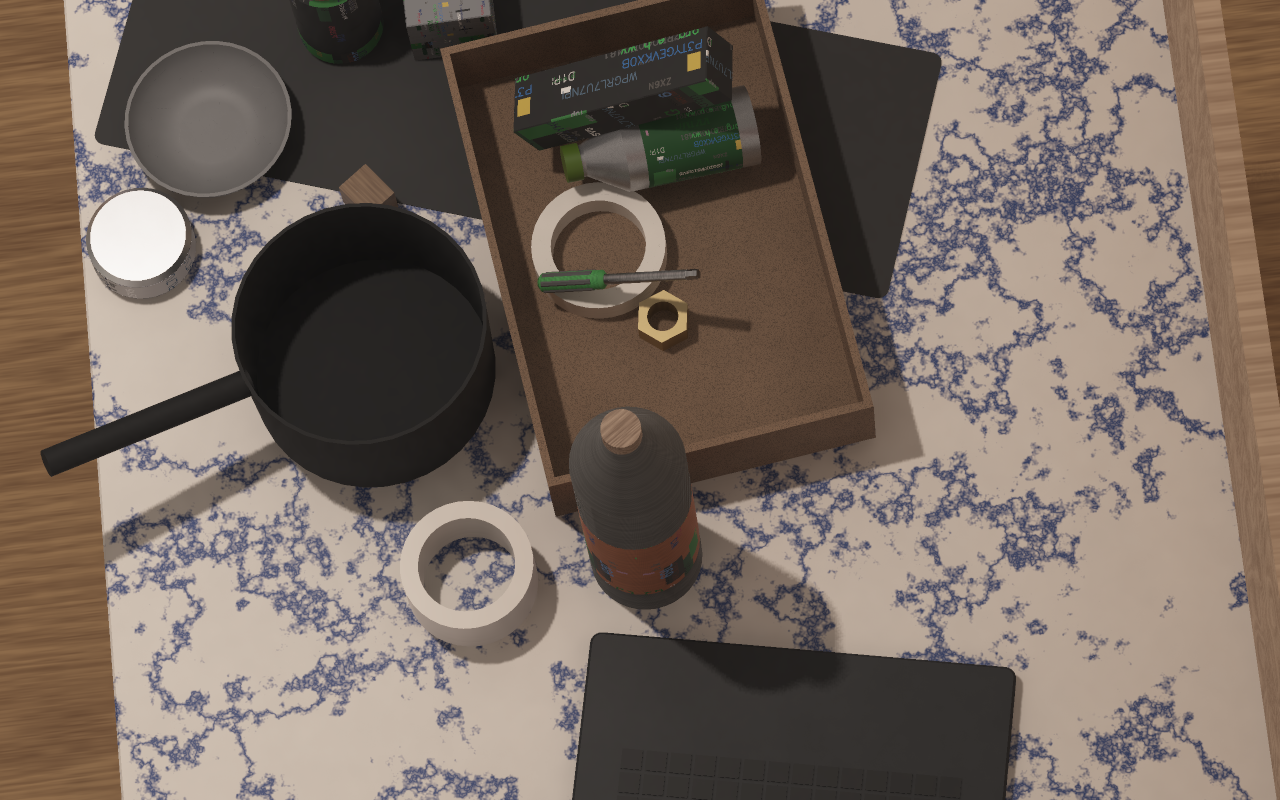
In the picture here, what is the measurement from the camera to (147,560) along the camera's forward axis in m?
4.482

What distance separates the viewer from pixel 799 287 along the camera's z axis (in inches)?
177.91

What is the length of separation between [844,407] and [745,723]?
25.7cm

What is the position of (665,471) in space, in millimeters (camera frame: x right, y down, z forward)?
(19, 53, 4213)

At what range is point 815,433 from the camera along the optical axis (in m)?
4.433

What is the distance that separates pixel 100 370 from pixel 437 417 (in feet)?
1.033

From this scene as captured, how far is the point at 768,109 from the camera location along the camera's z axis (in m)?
4.571

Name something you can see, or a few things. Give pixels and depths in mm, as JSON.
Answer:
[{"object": "screwdriver", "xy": [605, 279], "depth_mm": 4469}]

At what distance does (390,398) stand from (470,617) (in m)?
0.213

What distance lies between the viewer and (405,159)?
4.579 meters

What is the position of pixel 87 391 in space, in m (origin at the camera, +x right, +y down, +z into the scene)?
(-0.539, -0.008, 5.541)

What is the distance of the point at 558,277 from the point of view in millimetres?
4486

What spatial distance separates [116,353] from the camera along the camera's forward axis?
4541 mm

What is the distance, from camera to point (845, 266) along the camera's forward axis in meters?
4.526

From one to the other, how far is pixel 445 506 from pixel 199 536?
20.5 cm
